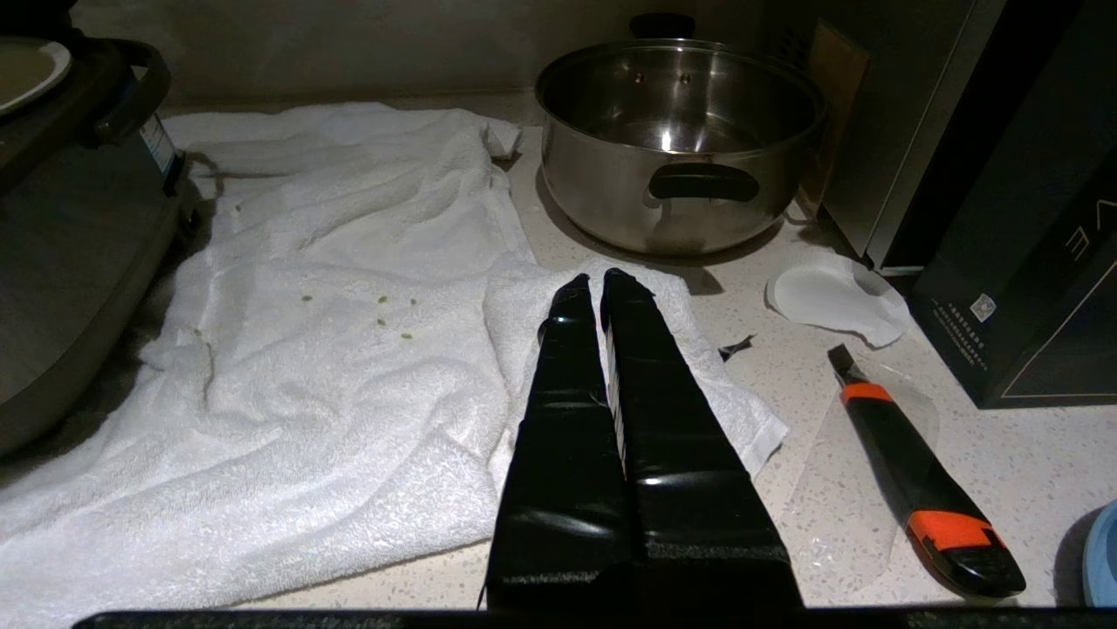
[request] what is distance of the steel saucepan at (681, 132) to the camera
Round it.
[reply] 60 cm.
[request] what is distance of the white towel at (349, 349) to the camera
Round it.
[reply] 42 cm.
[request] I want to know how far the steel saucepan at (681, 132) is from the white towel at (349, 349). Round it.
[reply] 40 cm.
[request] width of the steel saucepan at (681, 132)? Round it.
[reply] 22 cm.
